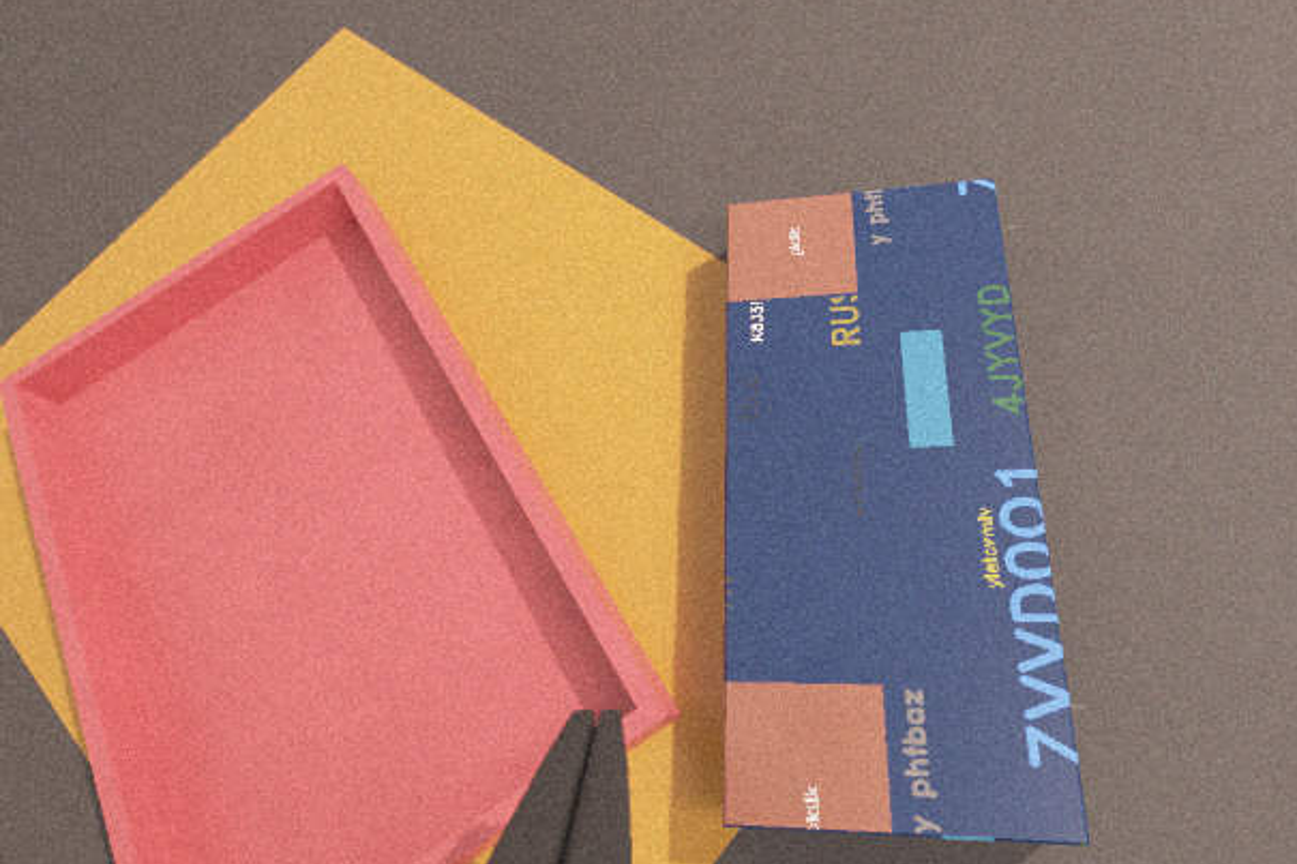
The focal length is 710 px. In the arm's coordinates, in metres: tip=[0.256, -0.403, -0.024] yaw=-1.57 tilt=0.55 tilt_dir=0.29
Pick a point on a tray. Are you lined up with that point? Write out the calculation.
Tray: pixel (303, 592)
Spot straight below the gripper: (665, 727)
Gap right in the picture ≈ -0.119 m
Gap up in the picture ≈ 0.042 m
Picture right, in the arm's axes = (cos(yaw), sin(yaw)) = (cos(-1.57), sin(-1.57)) = (0.001, -1.000)
Picture up, in the arm's axes = (-sin(yaw), cos(yaw)) = (1.000, 0.001)
Move = gap right × picture right + gap up × picture up = -0.119 × (0.001, -1.000) + 0.042 × (1.000, 0.001) = (0.042, 0.119) m
Goal = tip + move = (0.256, -0.403) + (0.042, 0.119) = (0.298, -0.284) m
Length of the move = √(0.042² + 0.119²) = 0.126 m
Lined up (within 0.02 m)? 0.126 ≥ 0.02, so no
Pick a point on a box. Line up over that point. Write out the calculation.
Box: pixel (886, 530)
Spot straight below the gripper: (665, 727)
Gap right in the picture ≈ 0.063 m
Gap up in the picture ≈ 0.049 m
Picture right, in the arm's axes = (cos(yaw), sin(yaw)) = (cos(-1.57), sin(-1.57)) = (0.001, -1.000)
Picture up, in the arm's axes = (-sin(yaw), cos(yaw)) = (1.000, 0.001)
Move = gap right × picture right + gap up × picture up = 0.063 × (0.001, -1.000) + 0.049 × (1.000, 0.001) = (0.049, -0.063) m
Goal = tip + move = (0.256, -0.403) + (0.049, -0.063) = (0.305, -0.466) m
Length of the move = √(0.049² + (-0.063)²) = 0.080 m
Lined up already (within 0.02 m)? 0.080 ≥ 0.02, so no
